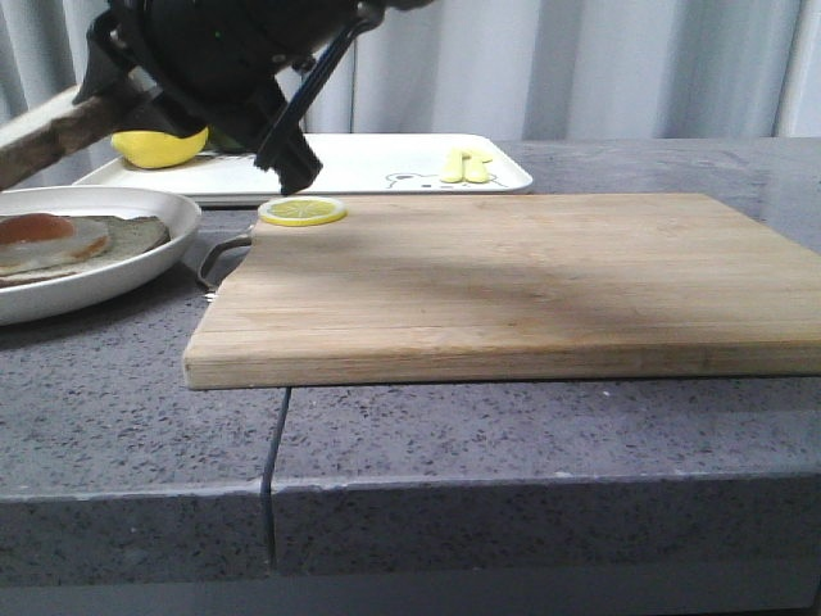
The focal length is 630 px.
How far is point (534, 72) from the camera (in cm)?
79.9
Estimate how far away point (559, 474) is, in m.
0.210
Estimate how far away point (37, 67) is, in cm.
75.8
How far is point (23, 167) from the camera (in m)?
0.295
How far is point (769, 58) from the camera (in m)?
0.777
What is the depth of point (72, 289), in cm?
29.3
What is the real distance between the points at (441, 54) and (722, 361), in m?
0.674
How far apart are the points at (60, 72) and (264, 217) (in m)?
0.630
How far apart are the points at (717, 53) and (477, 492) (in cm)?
84.6
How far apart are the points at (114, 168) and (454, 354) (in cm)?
46.8
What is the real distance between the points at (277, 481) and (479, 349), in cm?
9.5
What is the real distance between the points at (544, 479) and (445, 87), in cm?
71.5
